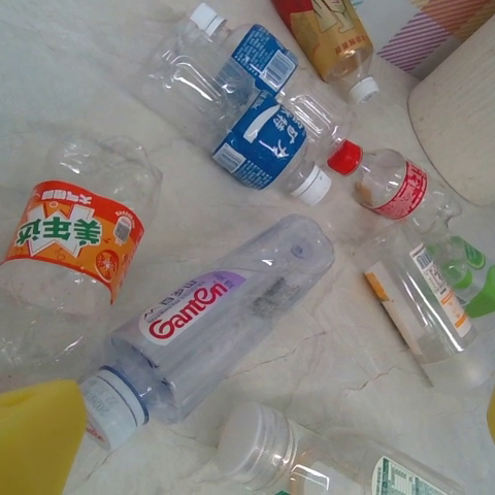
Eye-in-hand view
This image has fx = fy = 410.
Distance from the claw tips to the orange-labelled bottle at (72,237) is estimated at 126 millimetres.
